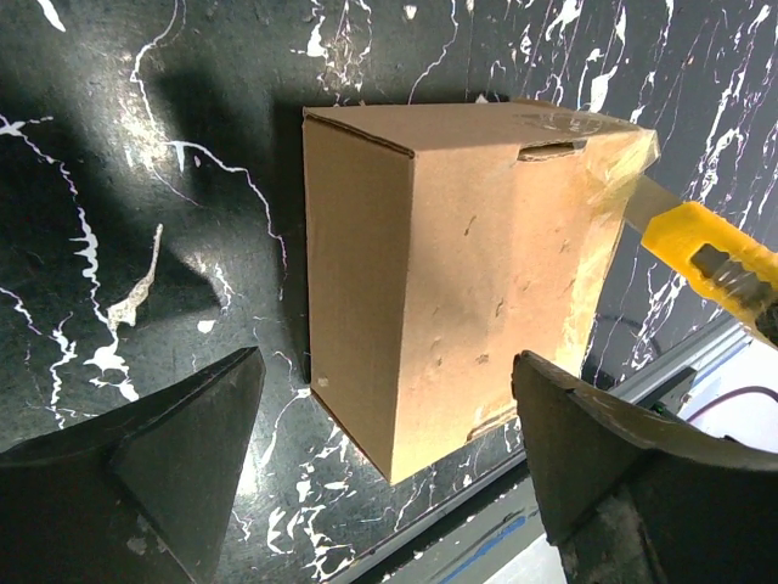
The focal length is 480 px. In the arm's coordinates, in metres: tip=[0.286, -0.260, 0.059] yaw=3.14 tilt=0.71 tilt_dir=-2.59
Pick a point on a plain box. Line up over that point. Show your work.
Plain box: at (466, 219)
Going straight down, the gripper lands at: (384, 357)
Gap right in the image ≈ 0.017 m
Gap up in the image ≈ 0.046 m
Image right, in the arm's axes = (cos(yaw), sin(yaw)) = (cos(3.14), sin(3.14)) = (-1.000, 0.002)
Image up, in the arm's axes = (-sin(yaw), cos(yaw)) = (-0.002, -1.000)
Move = gap right * image right + gap up * image up = 0.017 * (-1.000, 0.002) + 0.046 * (-0.002, -1.000) = (-0.017, -0.046) m
New position = tip + move = (0.286, -0.260) + (-0.017, -0.046) = (0.269, -0.306) m
Length of the move = sqrt((-0.017)^2 + (-0.046)^2) = 0.049 m
Lined up before the move (within 0.02 m)? 0.049 >= 0.02, so no
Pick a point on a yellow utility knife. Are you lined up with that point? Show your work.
Yellow utility knife: at (725, 264)
Going straight down, the gripper lands at: (384, 357)
Gap right in the image ≈ 0.096 m
Gap up in the image ≈ 0.026 m
Image right, in the arm's axes = (cos(yaw), sin(yaw)) = (cos(3.14), sin(3.14)) = (-1.000, 0.002)
Image up, in the arm's axes = (-sin(yaw), cos(yaw)) = (-0.002, -1.000)
Move = gap right * image right + gap up * image up = 0.096 * (-1.000, 0.002) + 0.026 * (-0.002, -1.000) = (-0.096, -0.026) m
New position = tip + move = (0.286, -0.260) + (-0.096, -0.026) = (0.190, -0.286) m
Length of the move = sqrt((-0.096)^2 + (-0.026)^2) = 0.099 m
Lined up (within 0.02 m)? 0.099 >= 0.02, so no
